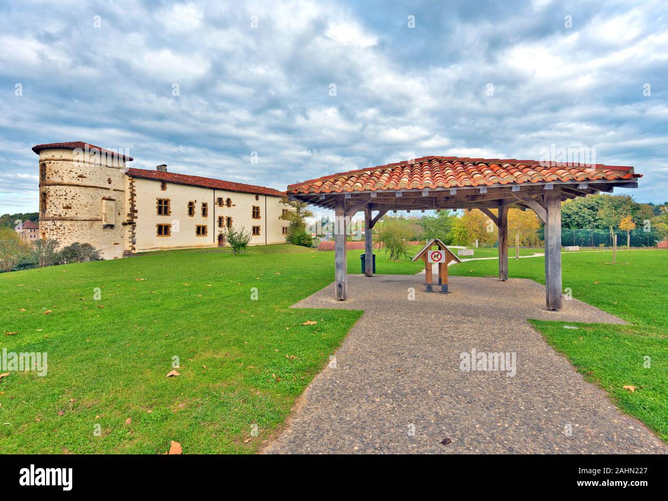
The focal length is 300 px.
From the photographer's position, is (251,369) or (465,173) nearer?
(251,369)

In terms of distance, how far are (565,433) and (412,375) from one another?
1838 millimetres

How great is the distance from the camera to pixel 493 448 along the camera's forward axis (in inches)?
113

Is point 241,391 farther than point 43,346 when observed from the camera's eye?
No

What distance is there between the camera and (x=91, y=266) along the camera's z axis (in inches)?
793

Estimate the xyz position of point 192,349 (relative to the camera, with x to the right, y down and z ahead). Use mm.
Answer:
(-2534, 1778, 5462)

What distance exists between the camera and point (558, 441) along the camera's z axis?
2996 millimetres

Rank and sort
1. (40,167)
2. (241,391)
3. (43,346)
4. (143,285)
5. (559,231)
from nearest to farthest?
(241,391) → (43,346) → (559,231) → (143,285) → (40,167)

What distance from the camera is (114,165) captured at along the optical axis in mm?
29172

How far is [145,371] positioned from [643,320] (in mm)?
10296

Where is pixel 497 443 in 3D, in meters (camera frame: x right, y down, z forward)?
(1.59, 1.87, 2.96)

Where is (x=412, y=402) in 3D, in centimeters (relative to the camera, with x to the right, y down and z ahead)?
(96, 187, 374)

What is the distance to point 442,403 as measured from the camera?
3725 millimetres

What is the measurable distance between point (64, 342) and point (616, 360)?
9.73 meters

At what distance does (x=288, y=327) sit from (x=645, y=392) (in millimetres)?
5756

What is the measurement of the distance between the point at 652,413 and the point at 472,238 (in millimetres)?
33777

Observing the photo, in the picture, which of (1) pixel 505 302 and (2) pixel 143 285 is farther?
(2) pixel 143 285

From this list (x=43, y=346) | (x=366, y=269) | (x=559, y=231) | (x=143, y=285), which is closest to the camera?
(x=43, y=346)

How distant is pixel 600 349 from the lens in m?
5.32

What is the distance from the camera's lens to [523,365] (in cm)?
480

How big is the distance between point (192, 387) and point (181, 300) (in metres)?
6.28

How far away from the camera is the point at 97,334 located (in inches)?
247

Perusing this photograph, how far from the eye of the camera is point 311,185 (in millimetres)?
9452
